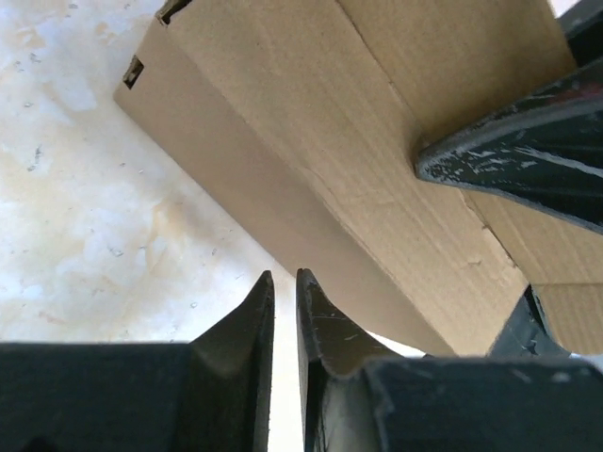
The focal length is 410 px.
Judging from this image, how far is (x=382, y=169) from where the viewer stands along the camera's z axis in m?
0.143

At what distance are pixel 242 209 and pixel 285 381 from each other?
0.287ft

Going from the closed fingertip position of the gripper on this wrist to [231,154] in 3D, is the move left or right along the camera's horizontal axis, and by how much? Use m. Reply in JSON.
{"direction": "left", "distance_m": 0.020}

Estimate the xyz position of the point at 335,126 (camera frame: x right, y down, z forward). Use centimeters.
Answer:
(1.1, -3.2, 13.2)

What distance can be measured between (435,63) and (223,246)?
0.433ft

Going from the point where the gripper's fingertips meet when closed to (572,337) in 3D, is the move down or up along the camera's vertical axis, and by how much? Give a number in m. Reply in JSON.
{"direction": "down", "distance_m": 0.030}

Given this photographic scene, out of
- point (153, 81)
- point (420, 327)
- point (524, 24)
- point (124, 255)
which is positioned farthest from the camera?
point (124, 255)

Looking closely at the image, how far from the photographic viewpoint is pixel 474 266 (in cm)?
16.7

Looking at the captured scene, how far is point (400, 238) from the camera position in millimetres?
150

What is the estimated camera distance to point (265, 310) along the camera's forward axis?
0.104 meters

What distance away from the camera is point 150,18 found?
185mm

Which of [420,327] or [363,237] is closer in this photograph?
[363,237]

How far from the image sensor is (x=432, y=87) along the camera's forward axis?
0.443ft

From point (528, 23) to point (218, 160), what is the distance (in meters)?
0.109

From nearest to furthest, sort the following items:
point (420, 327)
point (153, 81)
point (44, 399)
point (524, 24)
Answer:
1. point (44, 399)
2. point (524, 24)
3. point (153, 81)
4. point (420, 327)

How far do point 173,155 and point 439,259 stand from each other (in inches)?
4.97

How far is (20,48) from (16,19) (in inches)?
0.45

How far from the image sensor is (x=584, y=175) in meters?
0.121

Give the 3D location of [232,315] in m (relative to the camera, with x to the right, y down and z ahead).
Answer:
(-0.017, 0.022, 0.099)

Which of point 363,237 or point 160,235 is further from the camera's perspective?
point 160,235

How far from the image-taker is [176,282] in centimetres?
20.0

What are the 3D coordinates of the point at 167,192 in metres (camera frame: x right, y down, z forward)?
(-0.065, -0.016, 0.195)

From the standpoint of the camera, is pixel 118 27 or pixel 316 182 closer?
pixel 316 182

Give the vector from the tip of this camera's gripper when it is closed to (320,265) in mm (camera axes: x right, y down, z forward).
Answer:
(14, -2, 34)

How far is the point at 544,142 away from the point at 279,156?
7.5cm

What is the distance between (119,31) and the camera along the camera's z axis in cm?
17.9

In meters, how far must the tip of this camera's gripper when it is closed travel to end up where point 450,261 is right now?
0.065
